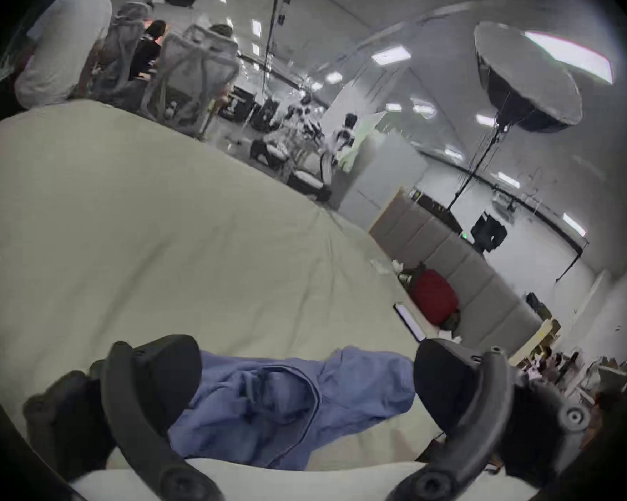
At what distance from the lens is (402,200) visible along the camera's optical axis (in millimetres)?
1188

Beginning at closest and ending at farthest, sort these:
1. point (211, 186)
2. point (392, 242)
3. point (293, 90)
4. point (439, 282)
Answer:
point (211, 186)
point (439, 282)
point (392, 242)
point (293, 90)

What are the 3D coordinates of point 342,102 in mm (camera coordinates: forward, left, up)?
(4585, -812, 4082)

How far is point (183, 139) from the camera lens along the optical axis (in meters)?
0.672

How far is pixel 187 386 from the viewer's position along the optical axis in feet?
0.203

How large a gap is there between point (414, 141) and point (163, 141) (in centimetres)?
785.9

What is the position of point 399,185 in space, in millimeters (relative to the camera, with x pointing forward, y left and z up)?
(3202, -1494, 1123)

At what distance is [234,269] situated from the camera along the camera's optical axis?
33.5 centimetres

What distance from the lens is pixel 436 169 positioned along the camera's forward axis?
6418 mm

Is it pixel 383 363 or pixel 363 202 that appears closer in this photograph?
pixel 383 363

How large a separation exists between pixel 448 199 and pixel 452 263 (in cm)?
649.6

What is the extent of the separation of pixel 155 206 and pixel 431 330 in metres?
0.942

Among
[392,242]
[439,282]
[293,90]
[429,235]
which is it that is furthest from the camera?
[293,90]

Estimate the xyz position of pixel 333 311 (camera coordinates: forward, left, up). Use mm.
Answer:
(423, -44, -131)

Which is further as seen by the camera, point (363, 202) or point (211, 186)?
point (363, 202)

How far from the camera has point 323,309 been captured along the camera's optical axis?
0.404 metres

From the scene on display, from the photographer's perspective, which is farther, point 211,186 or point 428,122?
point 428,122

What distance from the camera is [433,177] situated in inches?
253.56

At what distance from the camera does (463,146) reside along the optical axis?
5661mm

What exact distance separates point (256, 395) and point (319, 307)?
25.4 centimetres

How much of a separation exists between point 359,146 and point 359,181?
3.261 feet

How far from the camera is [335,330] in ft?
1.237

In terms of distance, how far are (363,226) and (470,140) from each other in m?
5.911
